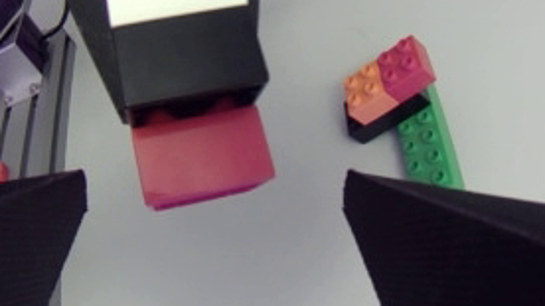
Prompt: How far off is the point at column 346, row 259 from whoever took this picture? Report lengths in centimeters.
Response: ~29.6 cm

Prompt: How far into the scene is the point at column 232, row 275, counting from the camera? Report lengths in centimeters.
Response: ~31.3 cm

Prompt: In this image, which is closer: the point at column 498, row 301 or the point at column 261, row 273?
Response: the point at column 498, row 301

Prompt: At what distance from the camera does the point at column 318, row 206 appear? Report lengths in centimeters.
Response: ~32.5 cm

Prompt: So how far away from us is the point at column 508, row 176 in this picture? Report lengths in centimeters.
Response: ~28.8 cm

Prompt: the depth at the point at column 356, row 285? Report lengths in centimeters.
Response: ~28.5 cm

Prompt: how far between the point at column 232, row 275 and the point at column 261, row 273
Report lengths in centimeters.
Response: ~2.2 cm

